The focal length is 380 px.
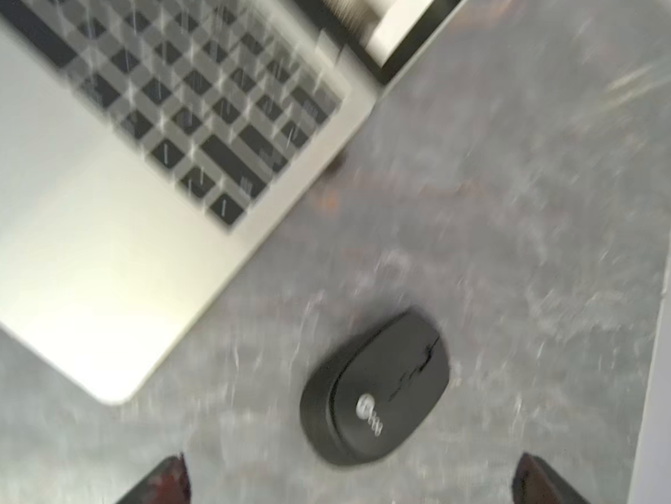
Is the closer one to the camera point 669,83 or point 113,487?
point 113,487

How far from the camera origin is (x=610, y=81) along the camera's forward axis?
0.328 metres

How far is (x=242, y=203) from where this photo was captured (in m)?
0.209

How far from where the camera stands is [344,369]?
0.670 feet

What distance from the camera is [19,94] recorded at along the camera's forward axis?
0.602 feet

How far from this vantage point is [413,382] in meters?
0.216

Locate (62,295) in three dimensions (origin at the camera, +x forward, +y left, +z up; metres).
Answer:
(0.182, 0.128, -0.019)

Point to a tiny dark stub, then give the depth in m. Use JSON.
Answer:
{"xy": [334, 163], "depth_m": 0.235}

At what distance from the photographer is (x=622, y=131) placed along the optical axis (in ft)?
1.076

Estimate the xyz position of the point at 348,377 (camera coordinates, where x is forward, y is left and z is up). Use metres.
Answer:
(0.202, -0.007, -0.063)

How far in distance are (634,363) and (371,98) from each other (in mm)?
299

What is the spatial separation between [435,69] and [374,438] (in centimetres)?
22.7

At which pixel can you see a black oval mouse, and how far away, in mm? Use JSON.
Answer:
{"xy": [375, 388], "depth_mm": 205}

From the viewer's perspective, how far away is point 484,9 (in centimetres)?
28.7

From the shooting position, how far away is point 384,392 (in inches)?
8.12

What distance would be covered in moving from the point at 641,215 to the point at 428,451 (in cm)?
27.2

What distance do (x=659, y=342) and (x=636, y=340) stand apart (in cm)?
3.4

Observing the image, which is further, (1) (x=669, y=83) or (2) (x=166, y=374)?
(1) (x=669, y=83)

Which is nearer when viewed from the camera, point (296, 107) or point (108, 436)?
point (108, 436)
